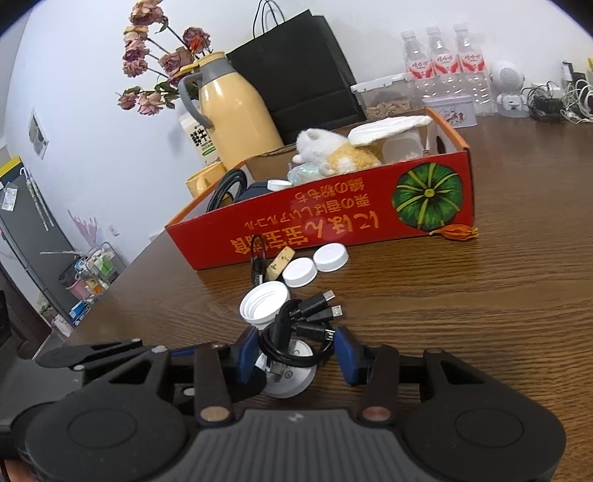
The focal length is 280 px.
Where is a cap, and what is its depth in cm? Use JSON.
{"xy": [330, 256], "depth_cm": 23.6}
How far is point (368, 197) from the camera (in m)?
0.210
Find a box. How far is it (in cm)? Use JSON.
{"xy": [363, 206], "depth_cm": 21.8}
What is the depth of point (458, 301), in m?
0.157
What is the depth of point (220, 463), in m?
0.040
